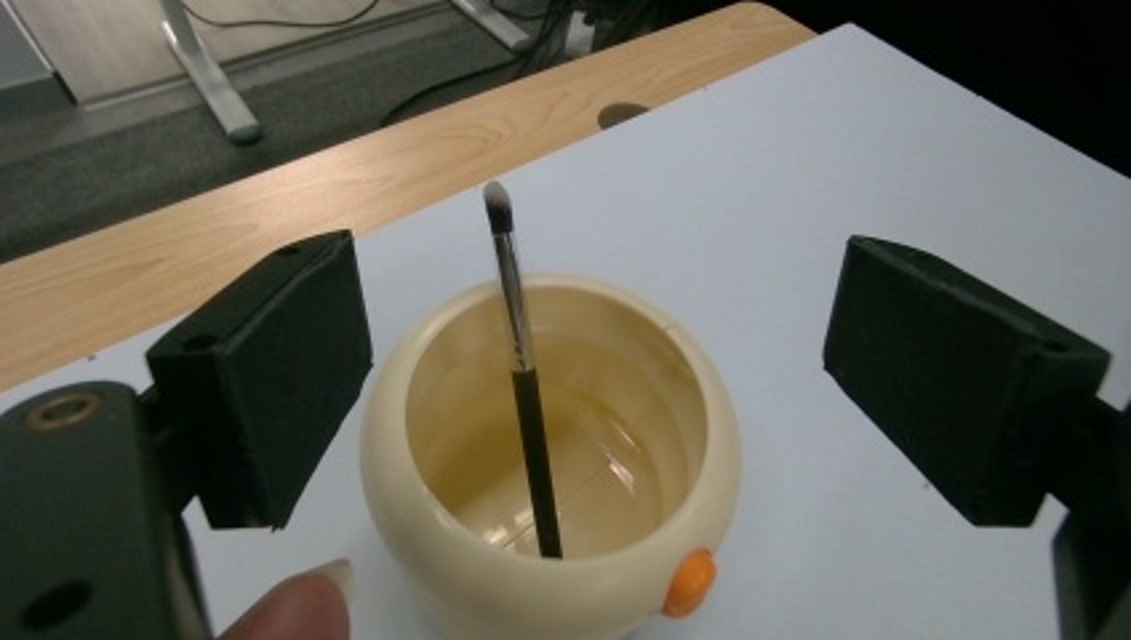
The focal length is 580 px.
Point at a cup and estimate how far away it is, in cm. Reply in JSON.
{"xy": [641, 428], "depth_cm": 21.3}
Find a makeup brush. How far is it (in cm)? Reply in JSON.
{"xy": [524, 374], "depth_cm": 16.7}
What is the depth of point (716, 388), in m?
0.16
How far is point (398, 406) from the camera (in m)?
0.14
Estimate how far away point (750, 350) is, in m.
0.29
